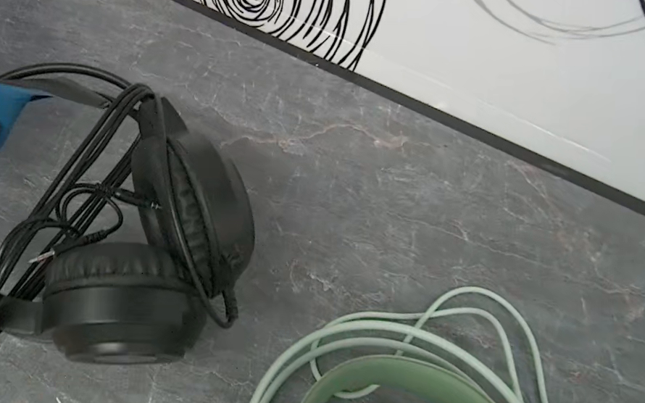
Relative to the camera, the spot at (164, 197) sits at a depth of 0.271 meters.
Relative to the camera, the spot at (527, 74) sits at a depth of 0.535 meters.
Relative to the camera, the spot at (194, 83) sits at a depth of 0.504 meters.
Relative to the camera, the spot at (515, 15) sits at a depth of 0.509 meters.
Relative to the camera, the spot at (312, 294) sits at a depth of 0.397 meters.
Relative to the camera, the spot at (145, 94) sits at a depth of 0.313 meters.
